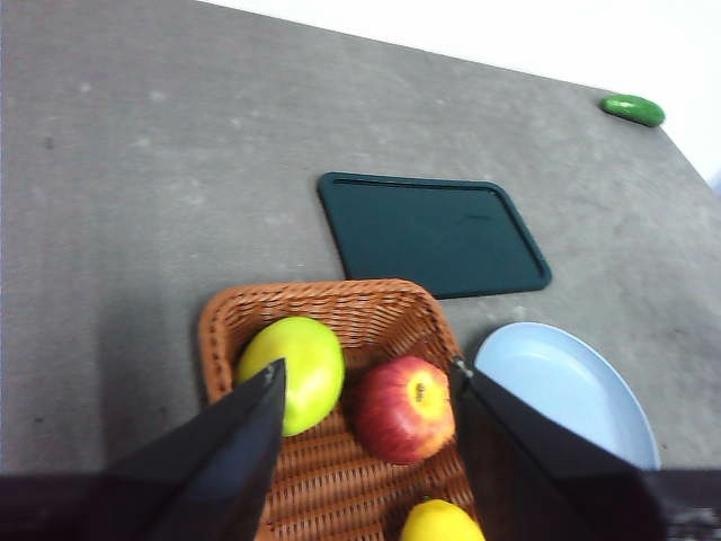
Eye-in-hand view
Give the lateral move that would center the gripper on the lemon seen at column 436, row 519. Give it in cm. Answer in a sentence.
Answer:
The lateral move that lines the hand up with the lemon seen at column 436, row 519 is 4.3 centimetres right.
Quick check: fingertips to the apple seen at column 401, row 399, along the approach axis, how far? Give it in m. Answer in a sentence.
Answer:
The forward distance from the fingertips along the gripper's pointing direction to the apple seen at column 401, row 399 is 0.174 metres.
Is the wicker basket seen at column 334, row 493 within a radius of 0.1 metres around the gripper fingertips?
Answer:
Nope.
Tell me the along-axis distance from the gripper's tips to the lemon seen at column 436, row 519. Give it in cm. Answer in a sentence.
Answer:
The remaining forward travel before the fingers are even with the lemon seen at column 436, row 519 is 13.6 centimetres.
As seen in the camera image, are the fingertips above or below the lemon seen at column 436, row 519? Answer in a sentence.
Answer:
The fingertips appear above the lemon seen at column 436, row 519 in the camera image.
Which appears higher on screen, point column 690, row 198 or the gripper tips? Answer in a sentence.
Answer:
Point column 690, row 198 is higher in the image.
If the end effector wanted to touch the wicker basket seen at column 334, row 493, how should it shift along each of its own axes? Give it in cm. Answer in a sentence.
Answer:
The hand-frame displacement from the fingertips to the wicker basket seen at column 334, row 493 is 2.4 centimetres left, 19.8 centimetres down and 16.6 centimetres forward.
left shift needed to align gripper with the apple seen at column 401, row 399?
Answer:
Nope.
